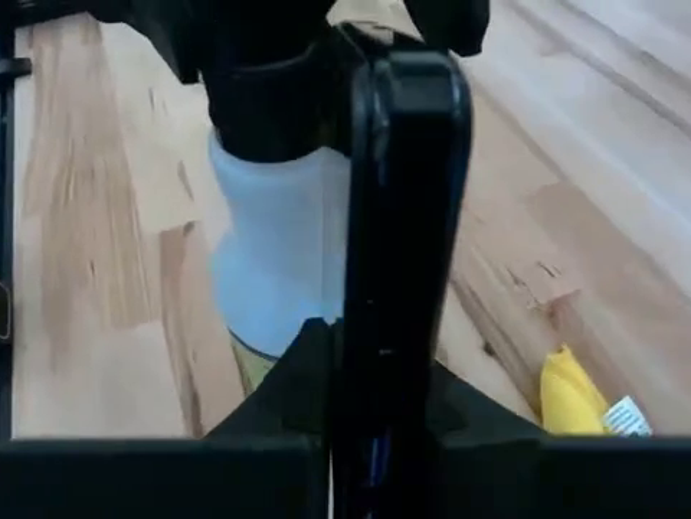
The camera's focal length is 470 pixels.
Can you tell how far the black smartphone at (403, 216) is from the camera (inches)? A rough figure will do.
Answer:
2 in
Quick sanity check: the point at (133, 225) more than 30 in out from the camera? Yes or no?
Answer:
No
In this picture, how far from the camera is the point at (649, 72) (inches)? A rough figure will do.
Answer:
17 in
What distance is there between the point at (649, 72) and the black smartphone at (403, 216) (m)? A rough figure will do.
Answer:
0.49 m
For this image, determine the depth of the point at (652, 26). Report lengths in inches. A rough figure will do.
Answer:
19 in
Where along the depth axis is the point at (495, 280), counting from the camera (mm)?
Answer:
311 mm
